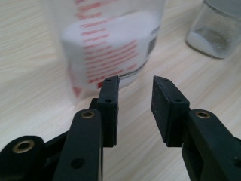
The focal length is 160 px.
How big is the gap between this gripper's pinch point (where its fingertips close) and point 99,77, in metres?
0.06

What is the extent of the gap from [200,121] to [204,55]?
0.703ft

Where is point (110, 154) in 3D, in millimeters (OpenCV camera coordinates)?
(-10, 62, 157)

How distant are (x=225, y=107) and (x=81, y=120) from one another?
194 millimetres

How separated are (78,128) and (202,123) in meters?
0.05

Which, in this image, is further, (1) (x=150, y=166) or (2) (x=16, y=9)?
(2) (x=16, y=9)

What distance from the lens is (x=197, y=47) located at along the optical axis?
0.815 feet

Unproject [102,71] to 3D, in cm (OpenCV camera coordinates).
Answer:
(-1.6, -1.7, 15.4)

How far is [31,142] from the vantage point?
61mm

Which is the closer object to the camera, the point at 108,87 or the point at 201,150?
the point at 201,150

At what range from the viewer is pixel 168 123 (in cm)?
8.4

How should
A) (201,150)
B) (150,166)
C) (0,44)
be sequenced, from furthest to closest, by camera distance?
(0,44)
(150,166)
(201,150)

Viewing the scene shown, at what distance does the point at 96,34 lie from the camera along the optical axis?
116 mm

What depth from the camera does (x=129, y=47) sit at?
0.483 feet

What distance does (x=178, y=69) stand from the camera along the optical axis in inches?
8.95

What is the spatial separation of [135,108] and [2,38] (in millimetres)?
213

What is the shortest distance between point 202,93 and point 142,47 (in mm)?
105

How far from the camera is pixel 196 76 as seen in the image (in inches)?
8.78

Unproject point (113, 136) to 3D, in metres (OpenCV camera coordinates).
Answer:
(-0.004, 0.024, 0.085)

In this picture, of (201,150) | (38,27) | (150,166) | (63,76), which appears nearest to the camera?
(201,150)

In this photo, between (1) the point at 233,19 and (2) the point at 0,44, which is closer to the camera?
(1) the point at 233,19

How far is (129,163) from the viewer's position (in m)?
0.15

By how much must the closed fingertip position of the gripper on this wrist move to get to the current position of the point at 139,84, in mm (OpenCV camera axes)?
(11, -10, 97)

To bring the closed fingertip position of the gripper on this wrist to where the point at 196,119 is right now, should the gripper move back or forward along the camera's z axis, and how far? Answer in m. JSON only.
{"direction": "back", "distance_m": 0.040}

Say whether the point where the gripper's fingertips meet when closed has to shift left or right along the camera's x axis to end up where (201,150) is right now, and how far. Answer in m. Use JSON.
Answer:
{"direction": "right", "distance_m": 0.018}

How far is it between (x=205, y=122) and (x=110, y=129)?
45 mm

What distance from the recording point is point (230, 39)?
220 millimetres
